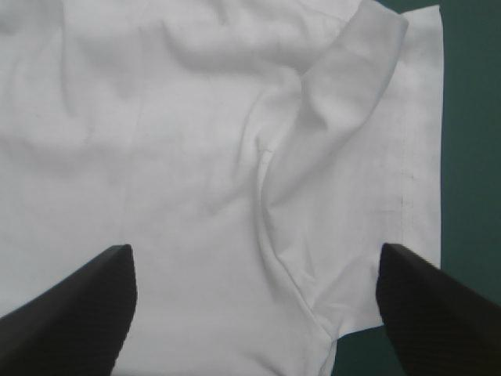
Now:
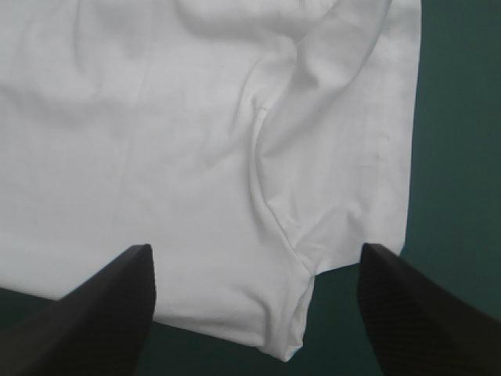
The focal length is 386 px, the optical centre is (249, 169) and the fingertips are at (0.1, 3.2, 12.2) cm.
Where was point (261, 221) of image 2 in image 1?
[272, 277]
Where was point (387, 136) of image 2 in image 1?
[411, 176]
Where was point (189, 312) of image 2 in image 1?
out of view
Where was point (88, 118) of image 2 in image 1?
[81, 166]
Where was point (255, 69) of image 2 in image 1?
[257, 105]
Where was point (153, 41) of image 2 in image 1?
[145, 78]
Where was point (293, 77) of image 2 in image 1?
[299, 115]
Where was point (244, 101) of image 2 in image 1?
[247, 141]
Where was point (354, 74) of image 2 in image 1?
[367, 114]
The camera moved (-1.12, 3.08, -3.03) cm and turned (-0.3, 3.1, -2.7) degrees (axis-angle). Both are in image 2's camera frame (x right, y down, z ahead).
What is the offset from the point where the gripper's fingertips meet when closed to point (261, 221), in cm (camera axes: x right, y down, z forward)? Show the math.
Match in image 1: (272, 277)
Lens distortion: small
With the camera's turn undone = (272, 277) rotated by (0.3, -3.1, 2.7) degrees = (246, 275)
Shift in y = 275 - 221 = 54 px
Pixels from centre = 275 - 169 = 106 px
Depth = (focal length * move down - pixels from centre * move ahead) / shift = (386 * 3.08 - 106 * (-3.03)) / 54 = (1188.88 - (-321.18)) / 54 = 1510.06 / 54 = 28.0 cm
Right of the camera = (x - centre x) * depth / focal length = (261 - 249) * 28.0 / 386 = 0.9 cm
Down from the camera = (y - centre y) * depth / focal length = (221 - 169) * 28.0 / 386 = 3.8 cm
Offset = (right, down, depth) - fingertips = (0.9, 3.8, 28.0) - (0.1, 3.2, 12.2) = (0.8, 0.6, 15.8) cm
Would closing now pinch that exact spot? no
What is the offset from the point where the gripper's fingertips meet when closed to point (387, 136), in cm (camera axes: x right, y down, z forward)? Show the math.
Match in image 1: (411, 176)
Lens distortion: small
With the camera's turn undone = (411, 176) rotated by (0.3, -3.1, 2.7) degrees = (387, 181)
Shift in y = 181 - 136 = 45 px
Pixels from centre = 181 - 169 = 12 px
Depth = (focal length * move down - pixels from centre * move ahead) / shift = (386 * 3.08 - 12 * (-3.03)) / 45 = (1188.88 - (-36.36)) / 45 = 1225.24 / 45 = 27.2 cm
Right of the camera = (x - centre x) * depth / focal length = (387 - 249) * 27.2 / 386 = 9.7 cm
Down from the camera = (y - centre y) * depth / focal length = (136 - 169) * 27.2 / 386 = -2.3 cm
Offset = (right, down, depth) - fingertips = (9.7, -2.3, 27.2) - (0.1, 3.2, 12.2) = (9.6, -5.5, 15.0) cm
Would closing now pinch that exact spot? no
